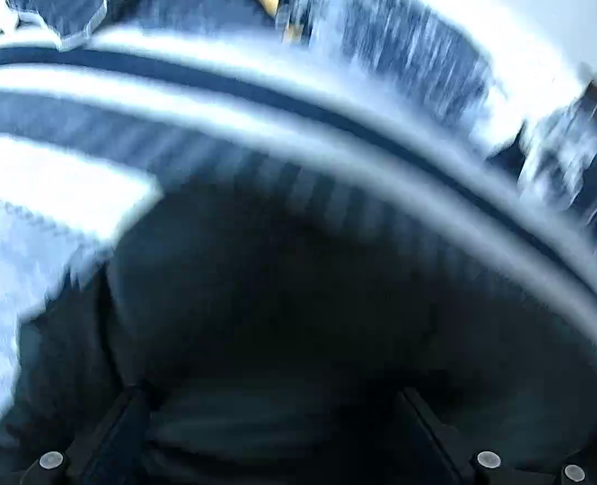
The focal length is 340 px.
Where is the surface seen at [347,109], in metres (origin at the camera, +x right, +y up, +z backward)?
(0.074, 0.198, -0.472)

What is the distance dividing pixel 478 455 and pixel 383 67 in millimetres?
687

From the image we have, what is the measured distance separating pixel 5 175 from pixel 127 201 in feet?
0.43

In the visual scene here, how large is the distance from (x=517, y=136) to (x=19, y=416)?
0.83 meters

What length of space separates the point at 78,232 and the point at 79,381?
4.73 inches

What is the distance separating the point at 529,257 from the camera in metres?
0.44

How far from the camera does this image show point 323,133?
1.299ft

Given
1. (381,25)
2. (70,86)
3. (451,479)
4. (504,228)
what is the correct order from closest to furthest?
(451,479), (70,86), (504,228), (381,25)

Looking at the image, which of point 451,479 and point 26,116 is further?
point 26,116

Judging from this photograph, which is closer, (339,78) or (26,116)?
(26,116)

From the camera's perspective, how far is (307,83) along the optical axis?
489mm

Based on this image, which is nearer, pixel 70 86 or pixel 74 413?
pixel 74 413

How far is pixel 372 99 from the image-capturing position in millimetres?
543

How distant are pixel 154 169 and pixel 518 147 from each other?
0.69 m

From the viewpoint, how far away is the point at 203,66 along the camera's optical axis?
432 mm

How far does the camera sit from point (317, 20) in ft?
1.97

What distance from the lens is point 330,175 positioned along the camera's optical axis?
34.1cm

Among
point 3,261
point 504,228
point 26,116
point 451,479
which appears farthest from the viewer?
point 504,228

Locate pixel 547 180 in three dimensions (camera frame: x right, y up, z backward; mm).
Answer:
(532, 156, -578)

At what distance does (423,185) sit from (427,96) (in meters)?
0.32

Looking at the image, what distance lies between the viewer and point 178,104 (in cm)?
34.7

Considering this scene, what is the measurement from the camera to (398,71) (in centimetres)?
59.9

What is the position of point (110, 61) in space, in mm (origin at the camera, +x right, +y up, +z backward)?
(-256, 276, -386)
